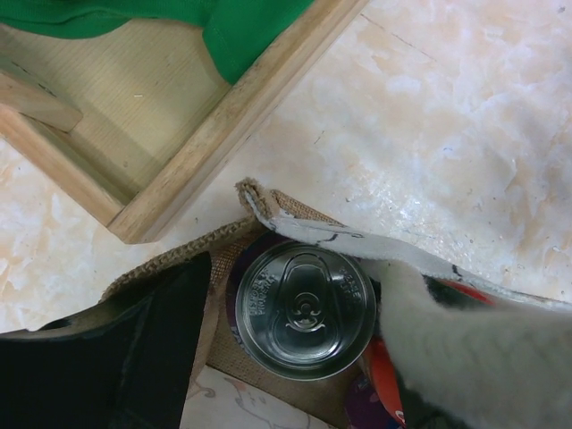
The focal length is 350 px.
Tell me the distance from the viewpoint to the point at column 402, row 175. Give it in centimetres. 25.3 cm
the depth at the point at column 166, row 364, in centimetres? 10.1 cm
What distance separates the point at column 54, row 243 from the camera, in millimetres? 241 mm
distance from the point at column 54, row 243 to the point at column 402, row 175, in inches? 9.9 in
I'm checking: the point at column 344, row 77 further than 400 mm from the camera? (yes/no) no
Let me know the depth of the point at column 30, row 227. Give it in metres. 0.241 m
